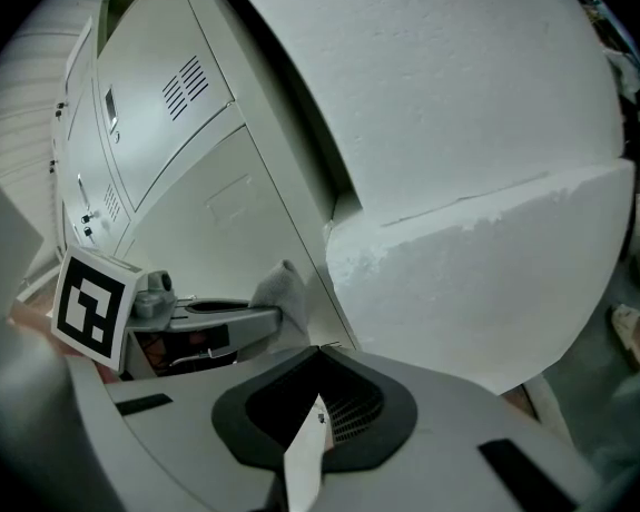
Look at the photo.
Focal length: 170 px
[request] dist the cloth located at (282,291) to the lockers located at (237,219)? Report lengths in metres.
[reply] The distance is about 0.096 m.
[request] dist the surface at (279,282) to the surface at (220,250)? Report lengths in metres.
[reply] The distance is about 0.099 m.
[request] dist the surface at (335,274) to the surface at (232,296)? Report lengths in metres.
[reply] The distance is about 0.187 m.
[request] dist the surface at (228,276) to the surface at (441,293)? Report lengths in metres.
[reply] The distance is about 0.240 m.
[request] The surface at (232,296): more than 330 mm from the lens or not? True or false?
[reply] False.
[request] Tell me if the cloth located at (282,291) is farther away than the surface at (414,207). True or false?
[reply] True.
